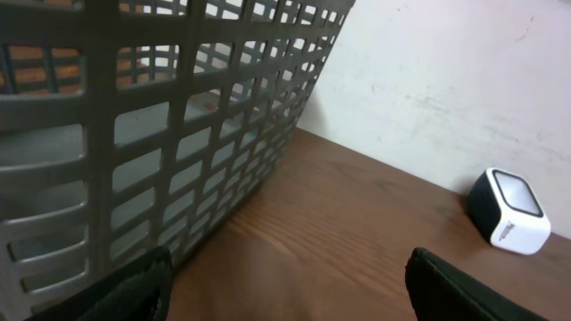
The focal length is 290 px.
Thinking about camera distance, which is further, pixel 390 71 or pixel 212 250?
pixel 390 71

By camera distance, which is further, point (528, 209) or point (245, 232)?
point (528, 209)

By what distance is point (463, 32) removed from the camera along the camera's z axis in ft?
1.569

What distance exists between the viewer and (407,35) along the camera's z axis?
50.5 cm

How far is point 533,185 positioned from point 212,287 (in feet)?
2.004

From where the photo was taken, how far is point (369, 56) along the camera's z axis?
0.539 metres

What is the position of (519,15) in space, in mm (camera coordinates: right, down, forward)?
(361, -227, 447)

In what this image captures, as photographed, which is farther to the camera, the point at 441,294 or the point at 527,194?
the point at 527,194

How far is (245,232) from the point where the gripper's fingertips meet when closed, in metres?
0.255

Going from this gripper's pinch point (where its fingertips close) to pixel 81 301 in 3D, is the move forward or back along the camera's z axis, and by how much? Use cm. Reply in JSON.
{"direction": "back", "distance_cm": 3.2}

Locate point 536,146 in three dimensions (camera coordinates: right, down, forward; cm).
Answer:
(44.9, -2.6, 51.7)

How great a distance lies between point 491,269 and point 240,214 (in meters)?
0.366

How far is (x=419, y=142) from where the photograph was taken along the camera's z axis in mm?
578

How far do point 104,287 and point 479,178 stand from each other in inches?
23.43

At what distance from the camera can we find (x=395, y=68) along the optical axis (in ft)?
1.751

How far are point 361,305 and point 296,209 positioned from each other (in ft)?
0.485

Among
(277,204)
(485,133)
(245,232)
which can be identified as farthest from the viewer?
(485,133)

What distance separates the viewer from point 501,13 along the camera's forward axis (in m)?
0.452

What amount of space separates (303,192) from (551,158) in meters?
0.462

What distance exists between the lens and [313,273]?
1.041 feet

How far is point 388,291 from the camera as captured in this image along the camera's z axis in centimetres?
32.6

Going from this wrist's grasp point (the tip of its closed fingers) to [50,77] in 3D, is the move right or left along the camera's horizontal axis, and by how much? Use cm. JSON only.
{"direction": "left", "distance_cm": 25.0}

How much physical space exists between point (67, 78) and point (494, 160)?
2.261 feet

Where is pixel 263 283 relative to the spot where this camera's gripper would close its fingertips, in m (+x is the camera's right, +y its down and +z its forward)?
(-0.024, 0.089, 0.195)

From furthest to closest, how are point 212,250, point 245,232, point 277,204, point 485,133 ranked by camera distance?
1. point 485,133
2. point 277,204
3. point 245,232
4. point 212,250

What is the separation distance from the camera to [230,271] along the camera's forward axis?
290mm

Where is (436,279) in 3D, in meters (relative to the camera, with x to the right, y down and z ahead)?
(0.039, 0.031, 0.075)
